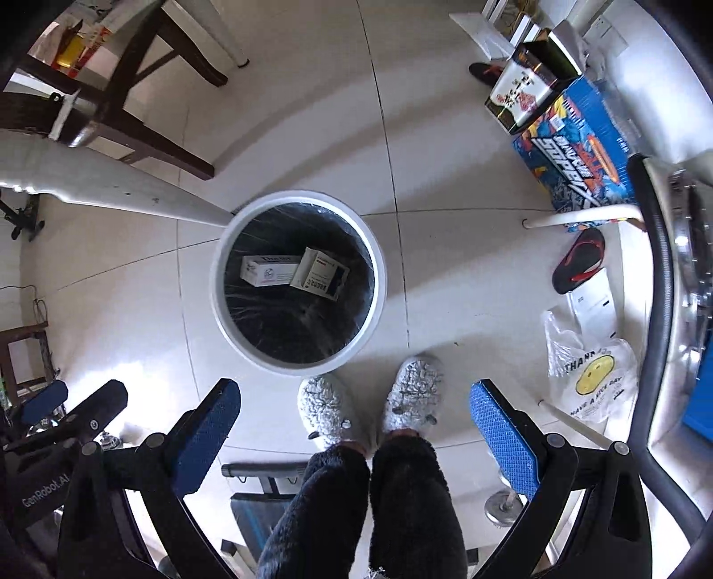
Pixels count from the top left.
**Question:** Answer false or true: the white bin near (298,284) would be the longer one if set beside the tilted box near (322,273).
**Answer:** true

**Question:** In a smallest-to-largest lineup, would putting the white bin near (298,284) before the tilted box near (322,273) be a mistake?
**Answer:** yes

